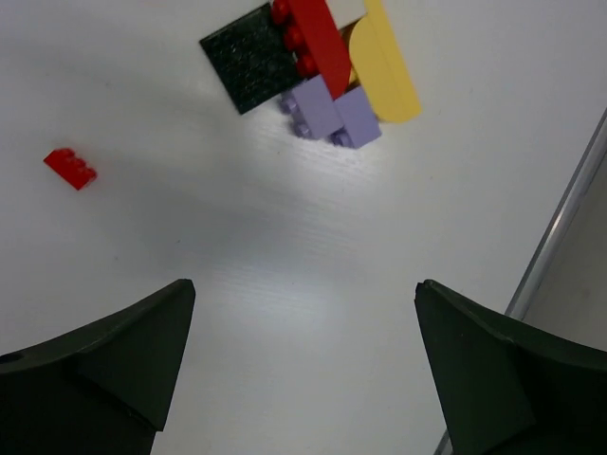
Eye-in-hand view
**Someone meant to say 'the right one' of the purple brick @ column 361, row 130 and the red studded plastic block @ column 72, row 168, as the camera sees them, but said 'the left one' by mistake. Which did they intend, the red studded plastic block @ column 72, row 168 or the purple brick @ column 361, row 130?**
The purple brick.

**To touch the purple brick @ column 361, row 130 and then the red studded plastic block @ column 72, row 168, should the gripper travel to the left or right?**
Left.

